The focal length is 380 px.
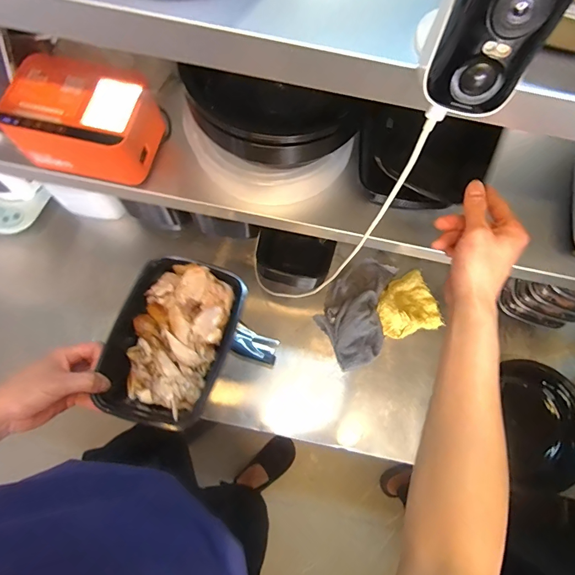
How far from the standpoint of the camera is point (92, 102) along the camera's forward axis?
0.476 metres

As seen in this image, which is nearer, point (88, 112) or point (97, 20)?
point (97, 20)

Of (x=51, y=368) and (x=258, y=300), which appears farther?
(x=258, y=300)

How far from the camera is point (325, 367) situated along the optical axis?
0.764 metres

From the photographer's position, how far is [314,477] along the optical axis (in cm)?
135.2

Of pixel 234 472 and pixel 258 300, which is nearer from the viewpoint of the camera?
pixel 258 300

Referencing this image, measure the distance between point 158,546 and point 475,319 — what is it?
380mm

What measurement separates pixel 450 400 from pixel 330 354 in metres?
0.407

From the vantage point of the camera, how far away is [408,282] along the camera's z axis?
0.786 meters

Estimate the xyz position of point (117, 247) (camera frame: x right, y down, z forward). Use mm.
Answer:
(-401, -94, 901)

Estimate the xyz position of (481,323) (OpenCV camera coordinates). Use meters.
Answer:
(0.186, 0.034, 0.368)

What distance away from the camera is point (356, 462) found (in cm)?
132.3

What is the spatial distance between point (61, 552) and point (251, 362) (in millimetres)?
467

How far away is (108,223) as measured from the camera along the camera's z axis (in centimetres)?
84.5

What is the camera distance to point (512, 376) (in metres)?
0.742

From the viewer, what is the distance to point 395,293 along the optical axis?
0.780 m

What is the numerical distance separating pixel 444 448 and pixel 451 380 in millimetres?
62

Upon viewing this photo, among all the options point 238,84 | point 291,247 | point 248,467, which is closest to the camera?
point 238,84

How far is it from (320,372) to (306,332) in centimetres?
8.5

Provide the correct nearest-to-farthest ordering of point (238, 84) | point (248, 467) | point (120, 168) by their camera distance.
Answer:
point (238, 84) → point (120, 168) → point (248, 467)

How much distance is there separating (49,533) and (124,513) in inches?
3.43

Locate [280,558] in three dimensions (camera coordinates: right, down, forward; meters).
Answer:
(-0.025, 0.918, 1.301)

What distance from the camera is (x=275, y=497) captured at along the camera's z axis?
136.2 cm
